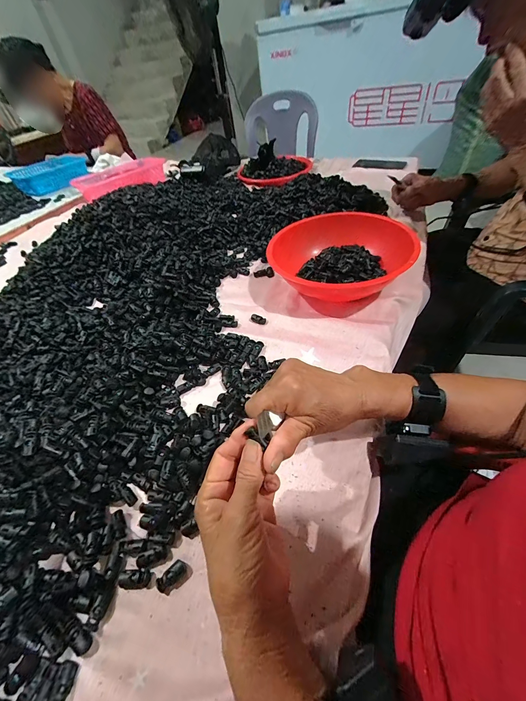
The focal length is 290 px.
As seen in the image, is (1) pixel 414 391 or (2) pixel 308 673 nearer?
(2) pixel 308 673

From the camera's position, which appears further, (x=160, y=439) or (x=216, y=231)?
(x=216, y=231)

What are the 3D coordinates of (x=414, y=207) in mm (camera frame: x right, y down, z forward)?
(353, -335, 674)

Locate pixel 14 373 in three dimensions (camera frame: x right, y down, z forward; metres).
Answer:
(-0.381, 0.035, 0.442)

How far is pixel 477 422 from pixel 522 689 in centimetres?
19.3

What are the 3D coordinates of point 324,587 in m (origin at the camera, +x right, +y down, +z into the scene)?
(0.055, 0.211, 0.257)

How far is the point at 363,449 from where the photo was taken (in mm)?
333

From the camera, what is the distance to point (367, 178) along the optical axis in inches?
34.61

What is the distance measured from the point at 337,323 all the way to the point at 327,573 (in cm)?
32.6

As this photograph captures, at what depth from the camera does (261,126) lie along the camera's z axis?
1323 millimetres

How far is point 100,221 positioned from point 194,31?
2163mm

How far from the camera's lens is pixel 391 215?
0.694 metres

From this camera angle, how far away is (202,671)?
225 mm

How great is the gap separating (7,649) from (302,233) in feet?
2.124

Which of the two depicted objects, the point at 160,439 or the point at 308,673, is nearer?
the point at 308,673

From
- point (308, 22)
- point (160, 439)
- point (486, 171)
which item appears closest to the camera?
point (160, 439)

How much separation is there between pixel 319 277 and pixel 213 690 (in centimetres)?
52.3

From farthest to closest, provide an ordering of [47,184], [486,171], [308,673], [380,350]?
1. [47,184]
2. [486,171]
3. [380,350]
4. [308,673]

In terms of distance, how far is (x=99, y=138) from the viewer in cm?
130.7

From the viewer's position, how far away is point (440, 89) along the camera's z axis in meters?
1.371

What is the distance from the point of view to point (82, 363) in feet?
1.509

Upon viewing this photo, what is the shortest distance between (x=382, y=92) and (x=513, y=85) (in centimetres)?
150.3

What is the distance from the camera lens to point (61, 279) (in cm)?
63.3
